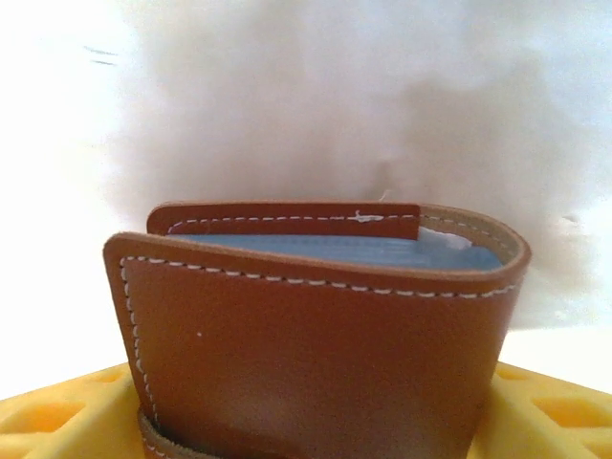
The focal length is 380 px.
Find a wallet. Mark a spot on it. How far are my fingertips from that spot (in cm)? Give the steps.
Where the fingertips would meet: at (308, 375), depth ≈ 9.3 cm
Wallet: at (294, 330), depth ≈ 6.5 cm
Ahead = object depth - fingertip depth = 6.5 - 9.3 = -2.8 cm
Right of the fingertips ≈ -0.3 cm
Down from the fingertips ≈ -1.9 cm
Distance = sqrt(ahead^2 + right^2 + down^2) = sqrt((-2.8)^2 + (-0.3)^2 + (-1.9)^2) = 3.4 cm
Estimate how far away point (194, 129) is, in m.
0.09
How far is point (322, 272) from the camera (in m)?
0.06
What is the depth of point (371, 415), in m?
0.07
